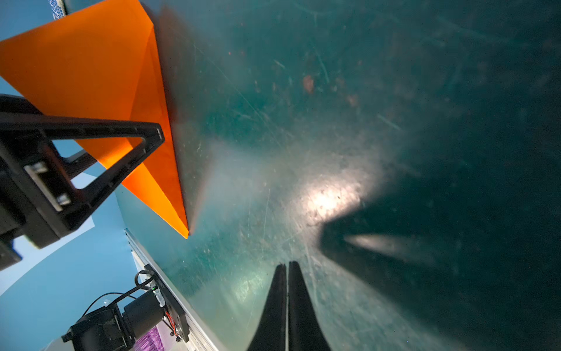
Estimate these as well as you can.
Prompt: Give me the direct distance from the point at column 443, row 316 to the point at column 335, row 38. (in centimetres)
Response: 10.2 cm.

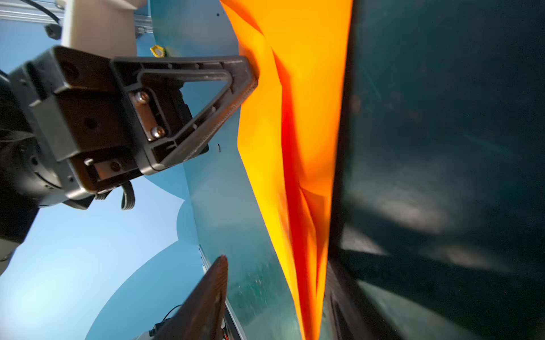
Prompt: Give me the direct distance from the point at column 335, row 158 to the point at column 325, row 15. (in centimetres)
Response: 5.0 cm.

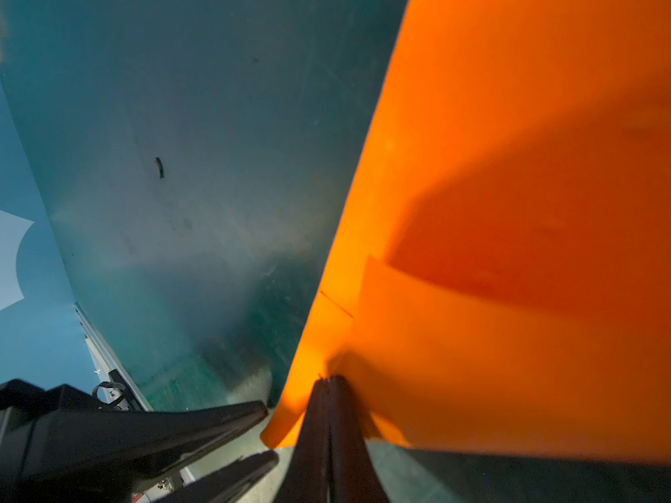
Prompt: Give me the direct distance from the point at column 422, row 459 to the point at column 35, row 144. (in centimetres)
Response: 50.1 cm.

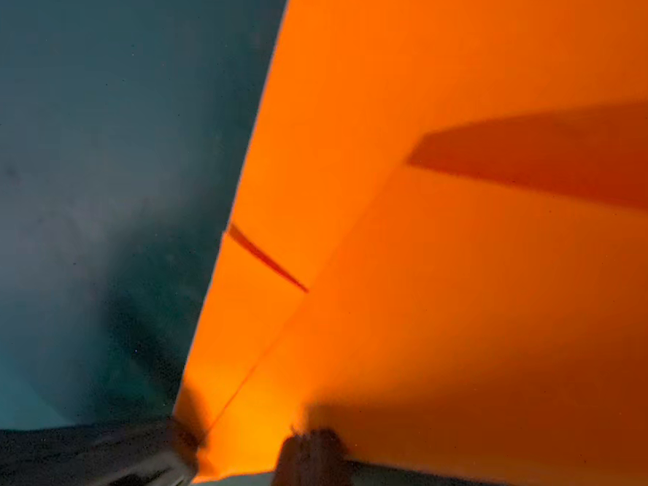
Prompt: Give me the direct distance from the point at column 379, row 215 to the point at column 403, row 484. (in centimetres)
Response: 4.9 cm.

